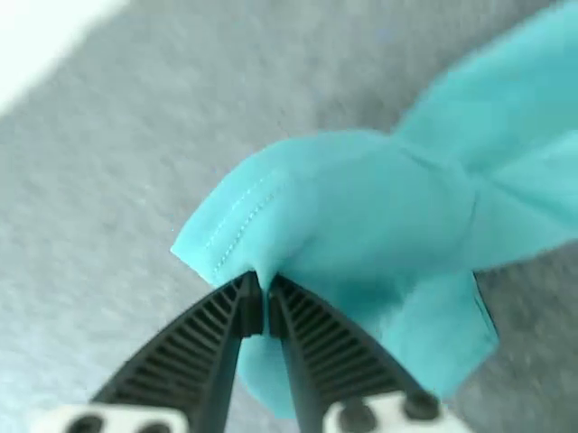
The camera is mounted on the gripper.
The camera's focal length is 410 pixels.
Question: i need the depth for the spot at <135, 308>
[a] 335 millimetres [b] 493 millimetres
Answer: [a]

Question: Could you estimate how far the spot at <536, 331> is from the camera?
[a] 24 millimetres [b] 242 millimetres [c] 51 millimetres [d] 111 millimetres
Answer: [b]

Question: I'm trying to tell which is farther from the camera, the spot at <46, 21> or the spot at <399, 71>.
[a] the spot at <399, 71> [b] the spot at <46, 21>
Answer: [b]

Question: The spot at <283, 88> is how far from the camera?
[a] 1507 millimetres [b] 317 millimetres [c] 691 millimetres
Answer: [b]

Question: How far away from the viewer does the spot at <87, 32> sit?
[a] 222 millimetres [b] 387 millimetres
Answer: [b]

